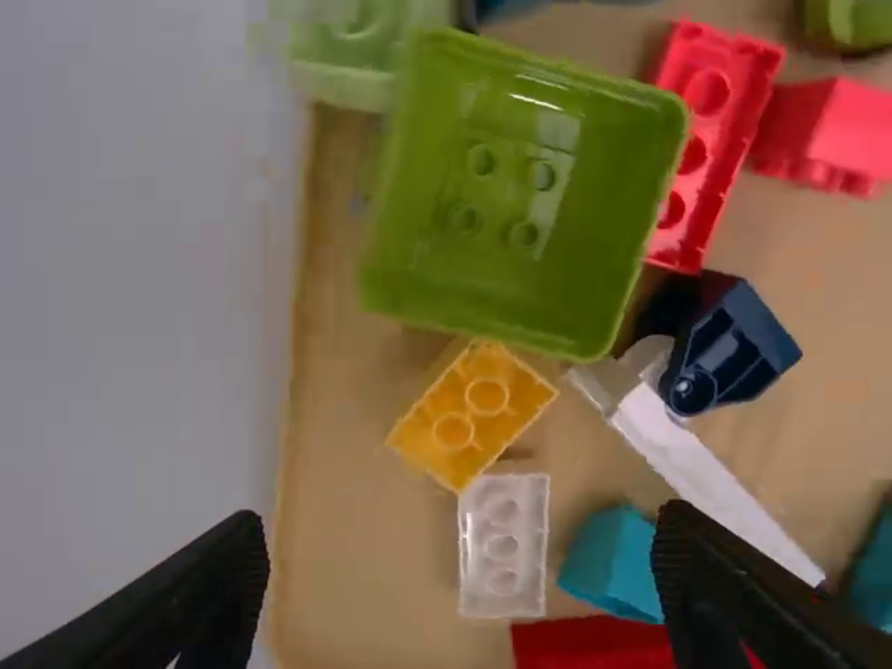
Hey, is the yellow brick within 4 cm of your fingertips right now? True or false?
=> False
